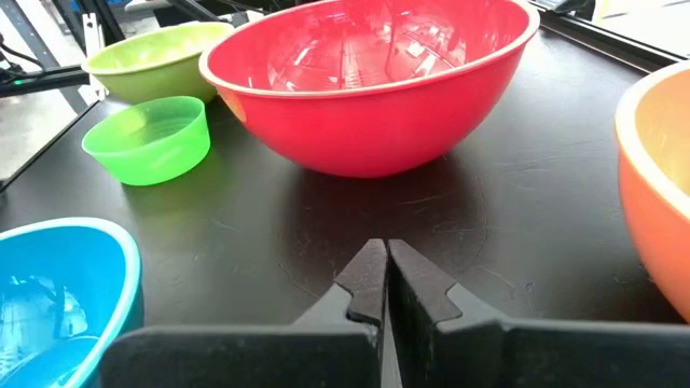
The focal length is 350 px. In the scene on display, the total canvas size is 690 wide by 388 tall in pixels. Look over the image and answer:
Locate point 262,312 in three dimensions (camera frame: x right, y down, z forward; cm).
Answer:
(-5.4, 7.5, 22.5)

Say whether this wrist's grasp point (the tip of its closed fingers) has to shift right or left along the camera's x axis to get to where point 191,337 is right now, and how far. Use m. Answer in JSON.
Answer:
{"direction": "left", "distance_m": 0.026}

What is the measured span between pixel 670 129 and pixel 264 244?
27.1 cm

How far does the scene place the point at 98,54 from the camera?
18.32 inches

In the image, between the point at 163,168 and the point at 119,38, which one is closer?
the point at 163,168

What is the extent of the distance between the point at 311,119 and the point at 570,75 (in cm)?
35.8

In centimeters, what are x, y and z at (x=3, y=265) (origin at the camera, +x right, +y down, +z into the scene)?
(-19.9, 4.1, 20.2)

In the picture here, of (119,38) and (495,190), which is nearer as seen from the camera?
(495,190)

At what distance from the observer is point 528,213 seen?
0.254 metres

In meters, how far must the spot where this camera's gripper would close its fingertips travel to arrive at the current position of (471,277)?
0.136

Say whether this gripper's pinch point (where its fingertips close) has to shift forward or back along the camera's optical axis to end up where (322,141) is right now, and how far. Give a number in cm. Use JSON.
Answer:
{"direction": "forward", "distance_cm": 12.0}

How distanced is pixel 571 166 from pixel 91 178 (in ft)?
1.591

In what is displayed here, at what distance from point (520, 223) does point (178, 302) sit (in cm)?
24.6

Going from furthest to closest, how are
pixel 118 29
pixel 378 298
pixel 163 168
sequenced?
1. pixel 118 29
2. pixel 163 168
3. pixel 378 298

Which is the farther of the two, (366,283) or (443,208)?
(443,208)

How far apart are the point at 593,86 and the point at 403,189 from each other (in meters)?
0.265

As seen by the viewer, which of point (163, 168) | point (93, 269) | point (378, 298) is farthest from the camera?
point (163, 168)

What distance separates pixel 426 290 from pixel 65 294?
23.8 cm

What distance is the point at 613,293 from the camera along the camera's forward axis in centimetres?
19.8

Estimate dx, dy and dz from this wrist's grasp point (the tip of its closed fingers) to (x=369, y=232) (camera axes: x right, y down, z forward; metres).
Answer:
(0.007, 0.009, 0.155)

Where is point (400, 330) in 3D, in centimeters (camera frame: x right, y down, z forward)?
(1.3, 3.2, 8.4)

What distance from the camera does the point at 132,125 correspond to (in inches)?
15.94

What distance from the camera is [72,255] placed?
206mm

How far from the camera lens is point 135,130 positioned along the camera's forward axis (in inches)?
16.02

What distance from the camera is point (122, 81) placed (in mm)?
405

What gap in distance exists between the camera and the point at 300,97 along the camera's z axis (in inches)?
7.91

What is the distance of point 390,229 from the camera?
0.867 ft
